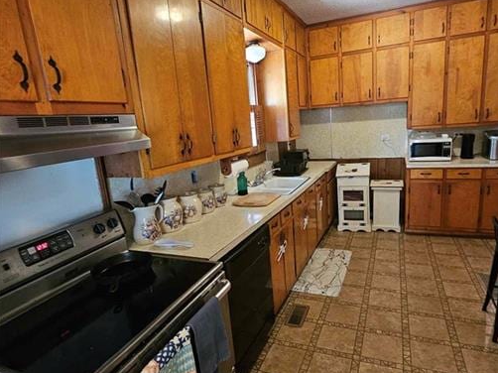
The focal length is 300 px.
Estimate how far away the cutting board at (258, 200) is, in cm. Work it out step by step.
Edges: (232, 201), (277, 198)
Physical size ≈ 36.8 cm
Size in pixels = √((277 − 232)² + (201 − 198)²) = 45 px
Distance from the camera = focal length × physical size ÷ size in pixels = 300 × 36.8 ÷ 45 = 245.3 cm
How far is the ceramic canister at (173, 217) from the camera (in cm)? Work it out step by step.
Edges: (171, 198), (171, 232)
Physical size ≈ 20.7 cm
Size in pixels = 232 − 198 = 34 px
Distance from the camera = focal length × physical size ÷ size in pixels = 300 × 20.7 ÷ 34 = 182.6 cm
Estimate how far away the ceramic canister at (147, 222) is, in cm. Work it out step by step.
Edges: (147, 206), (147, 243)
Physical size ≈ 20.4 cm
Size in pixels = 243 − 206 = 37 px
Distance from the camera = focal length × physical size ÷ size in pixels = 300 × 20.4 ÷ 37 = 165.4 cm
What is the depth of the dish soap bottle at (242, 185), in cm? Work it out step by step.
Edges: (241, 171), (242, 196)
Physical size ≈ 22.8 cm
Size in pixels = √((242 − 241)² + (196 − 171)²) = 25 px
Distance from the camera = focal length × physical size ÷ size in pixels = 300 × 22.8 ÷ 25 = 273.6 cm
